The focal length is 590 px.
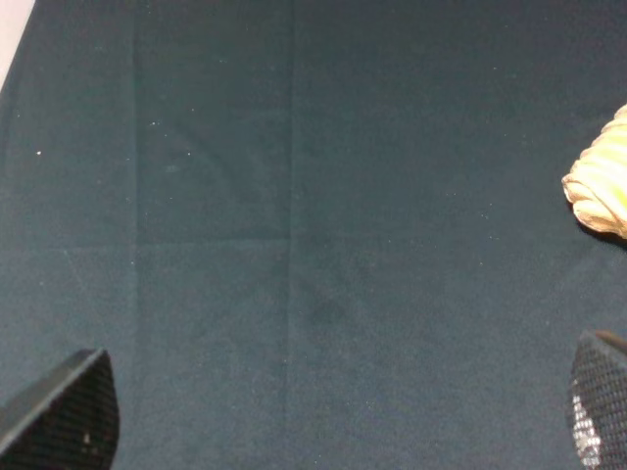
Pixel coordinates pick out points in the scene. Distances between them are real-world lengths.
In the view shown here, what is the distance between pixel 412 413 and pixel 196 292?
153 millimetres

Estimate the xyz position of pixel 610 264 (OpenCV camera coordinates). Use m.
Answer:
(0.193, 0.021, 0.390)

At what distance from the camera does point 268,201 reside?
420 millimetres

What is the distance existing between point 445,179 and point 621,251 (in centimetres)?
12.3

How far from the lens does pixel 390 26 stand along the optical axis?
0.511m

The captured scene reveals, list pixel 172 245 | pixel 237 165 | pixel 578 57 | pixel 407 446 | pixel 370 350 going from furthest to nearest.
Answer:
pixel 578 57 → pixel 237 165 → pixel 172 245 → pixel 370 350 → pixel 407 446

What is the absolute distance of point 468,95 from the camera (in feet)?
1.539

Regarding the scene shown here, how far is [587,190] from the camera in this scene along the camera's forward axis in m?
0.386

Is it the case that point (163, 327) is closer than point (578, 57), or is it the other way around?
point (163, 327)

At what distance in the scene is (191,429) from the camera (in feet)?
1.114

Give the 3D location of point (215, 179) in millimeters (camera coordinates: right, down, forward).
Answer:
(-71, -38, 430)

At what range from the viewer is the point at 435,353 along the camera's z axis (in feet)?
1.183

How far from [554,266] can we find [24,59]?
17.41 inches

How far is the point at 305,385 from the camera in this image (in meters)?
0.352

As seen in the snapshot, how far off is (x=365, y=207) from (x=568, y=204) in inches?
5.49

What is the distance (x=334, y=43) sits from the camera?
1.646 ft

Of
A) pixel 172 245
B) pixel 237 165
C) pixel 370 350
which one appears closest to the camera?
pixel 370 350

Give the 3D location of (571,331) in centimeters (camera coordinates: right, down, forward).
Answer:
(15.8, 6.1, 36.7)

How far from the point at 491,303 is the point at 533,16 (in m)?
0.278

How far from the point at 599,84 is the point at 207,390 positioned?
1.228ft

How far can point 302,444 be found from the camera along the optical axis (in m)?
0.335

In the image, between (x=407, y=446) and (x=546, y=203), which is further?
(x=546, y=203)

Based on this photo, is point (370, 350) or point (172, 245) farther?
point (172, 245)
